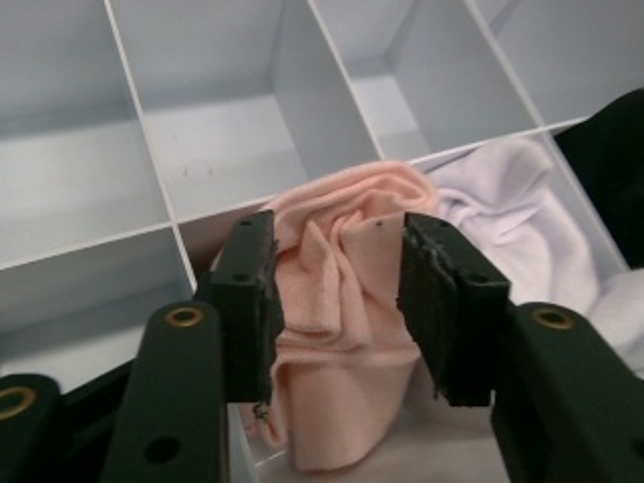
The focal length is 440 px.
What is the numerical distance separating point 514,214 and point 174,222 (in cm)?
10.5

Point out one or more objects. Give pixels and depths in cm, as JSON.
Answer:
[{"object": "white cloth", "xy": [534, 232], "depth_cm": 14.5}]

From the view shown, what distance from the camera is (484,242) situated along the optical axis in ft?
0.46

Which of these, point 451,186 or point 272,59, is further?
point 272,59

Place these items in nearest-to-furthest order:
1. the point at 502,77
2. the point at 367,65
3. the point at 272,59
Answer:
the point at 502,77
the point at 272,59
the point at 367,65

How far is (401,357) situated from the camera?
109 mm

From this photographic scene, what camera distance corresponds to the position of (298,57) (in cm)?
15.8

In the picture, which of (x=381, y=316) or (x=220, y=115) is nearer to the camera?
(x=381, y=316)

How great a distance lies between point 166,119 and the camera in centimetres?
17.4

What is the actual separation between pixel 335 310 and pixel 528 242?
0.241ft

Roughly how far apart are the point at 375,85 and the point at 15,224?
16.1 centimetres

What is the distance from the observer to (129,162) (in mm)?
163

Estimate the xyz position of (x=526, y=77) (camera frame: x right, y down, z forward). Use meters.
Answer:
(0.098, -0.079, 0.216)

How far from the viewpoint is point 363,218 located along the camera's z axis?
116 mm

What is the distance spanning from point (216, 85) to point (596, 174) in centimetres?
14.5

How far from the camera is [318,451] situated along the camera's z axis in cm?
11.5

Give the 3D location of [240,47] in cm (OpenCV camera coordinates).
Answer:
(-3.2, -7.6, 16.8)

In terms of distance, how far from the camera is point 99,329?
14.0cm
